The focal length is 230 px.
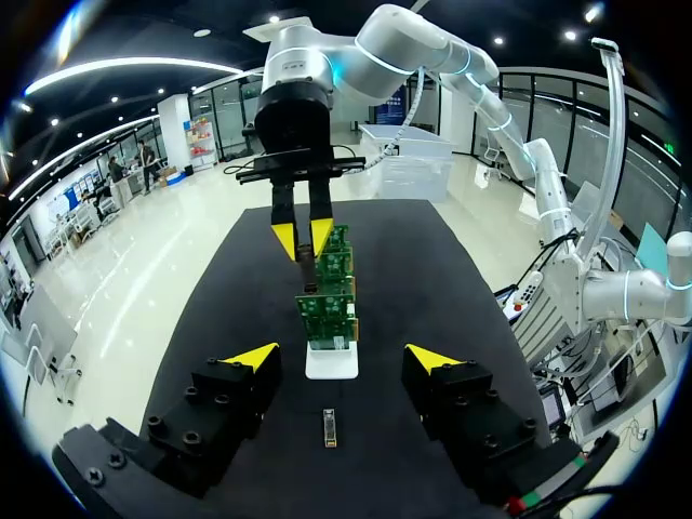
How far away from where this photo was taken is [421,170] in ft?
7.40

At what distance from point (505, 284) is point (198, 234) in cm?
315.8

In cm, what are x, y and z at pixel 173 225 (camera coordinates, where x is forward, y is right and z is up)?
(250.7, -248.0, 53.7)

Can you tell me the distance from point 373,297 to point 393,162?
211.2 cm

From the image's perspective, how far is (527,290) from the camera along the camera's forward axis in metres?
0.55

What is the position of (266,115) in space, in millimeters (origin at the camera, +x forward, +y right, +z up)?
(163, -73, 132)

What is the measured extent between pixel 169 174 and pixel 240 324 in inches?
245.70

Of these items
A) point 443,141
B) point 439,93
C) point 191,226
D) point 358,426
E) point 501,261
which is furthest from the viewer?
point 439,93

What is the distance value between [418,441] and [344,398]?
0.415 feet

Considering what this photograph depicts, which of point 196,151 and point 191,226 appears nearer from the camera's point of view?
point 191,226

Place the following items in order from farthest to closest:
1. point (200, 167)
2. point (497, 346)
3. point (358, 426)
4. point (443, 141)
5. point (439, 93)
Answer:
point (200, 167) → point (439, 93) → point (443, 141) → point (497, 346) → point (358, 426)

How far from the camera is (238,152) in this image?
481.6 centimetres

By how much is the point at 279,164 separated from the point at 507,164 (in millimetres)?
5525

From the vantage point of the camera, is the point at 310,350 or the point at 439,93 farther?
the point at 439,93

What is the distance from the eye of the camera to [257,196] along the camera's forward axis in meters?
2.94

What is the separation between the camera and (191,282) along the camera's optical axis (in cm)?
162.6

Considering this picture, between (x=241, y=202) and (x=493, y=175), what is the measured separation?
4.79 meters

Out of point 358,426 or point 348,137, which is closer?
point 358,426

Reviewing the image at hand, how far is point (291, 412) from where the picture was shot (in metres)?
0.27

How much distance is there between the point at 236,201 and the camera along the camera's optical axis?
2860 millimetres

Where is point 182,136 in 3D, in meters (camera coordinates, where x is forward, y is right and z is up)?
(3.896, -4.151, 3.165)

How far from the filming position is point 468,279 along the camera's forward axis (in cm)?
46.9

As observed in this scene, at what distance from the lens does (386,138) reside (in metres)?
2.14
